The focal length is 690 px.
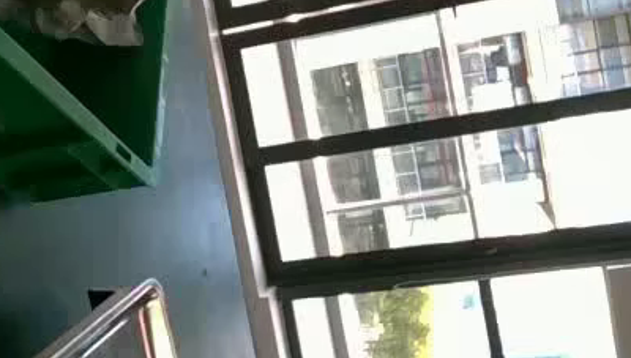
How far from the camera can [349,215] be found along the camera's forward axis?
8.130ft

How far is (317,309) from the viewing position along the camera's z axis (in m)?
2.60

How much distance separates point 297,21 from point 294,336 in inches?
46.01

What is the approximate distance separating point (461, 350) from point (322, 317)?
50.4cm

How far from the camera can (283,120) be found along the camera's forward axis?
8.070 feet

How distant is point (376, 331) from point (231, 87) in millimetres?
1034

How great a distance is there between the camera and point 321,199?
2.49 m

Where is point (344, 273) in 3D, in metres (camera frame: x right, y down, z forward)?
(0.099, 0.333, 2.495)

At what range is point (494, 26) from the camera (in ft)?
7.42

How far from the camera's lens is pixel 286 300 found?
8.366 ft

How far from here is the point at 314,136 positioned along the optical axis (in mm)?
2447

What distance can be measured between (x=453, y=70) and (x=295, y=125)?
580 mm

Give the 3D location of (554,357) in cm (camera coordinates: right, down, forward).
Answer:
(80.9, 60.1, 244.7)

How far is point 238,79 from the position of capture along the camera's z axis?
245.3 centimetres

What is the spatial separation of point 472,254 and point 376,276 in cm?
33.8

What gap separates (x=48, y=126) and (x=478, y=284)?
2209mm

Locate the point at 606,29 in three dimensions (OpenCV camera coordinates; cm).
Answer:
(92.4, -47.9, 219.7)

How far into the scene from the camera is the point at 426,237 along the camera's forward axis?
2.43 metres
